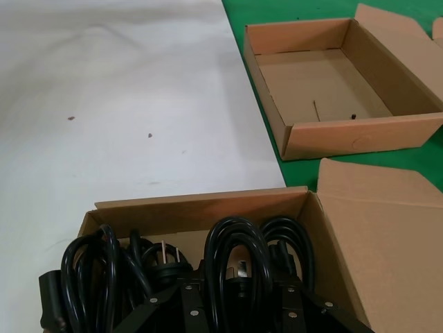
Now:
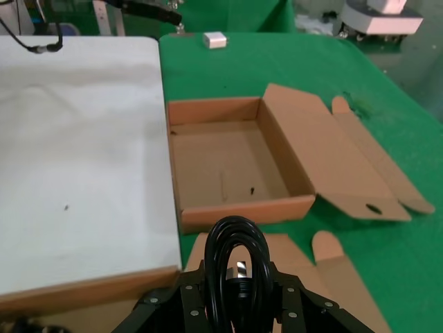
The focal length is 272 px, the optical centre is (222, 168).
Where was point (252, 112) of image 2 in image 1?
[338, 39]
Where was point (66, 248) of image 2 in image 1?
[157, 174]
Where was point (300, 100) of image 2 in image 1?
[396, 23]
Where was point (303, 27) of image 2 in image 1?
out of view
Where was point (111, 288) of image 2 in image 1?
[228, 204]
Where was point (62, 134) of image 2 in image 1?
[132, 67]
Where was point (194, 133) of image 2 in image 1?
[273, 63]
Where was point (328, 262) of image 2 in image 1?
out of view
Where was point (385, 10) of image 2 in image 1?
out of view
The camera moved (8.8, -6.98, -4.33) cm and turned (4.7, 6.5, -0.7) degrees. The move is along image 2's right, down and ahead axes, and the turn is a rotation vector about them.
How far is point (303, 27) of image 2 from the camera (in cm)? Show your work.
In image 1: out of view, so can't triangulate
Depth ≈ 295.0 cm
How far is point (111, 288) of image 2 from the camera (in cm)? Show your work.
In image 1: (228, 204)
Lens distortion: small
Without the rotation = (228, 204) rotated by (-4.7, -6.5, 0.7) degrees = (196, 227)
Disparity in x = 196 - 111 = 85 px
Pixels from centre = 196 - 222 = -26 px
Depth = (focal length × move right - pixels from centre × move ahead) / disparity = (272 × 8.8 - (-26) × (-4.33)) / 85 = (2393.6 - 112.58) / 85 = 2281.02 / 85 = 26.8 cm
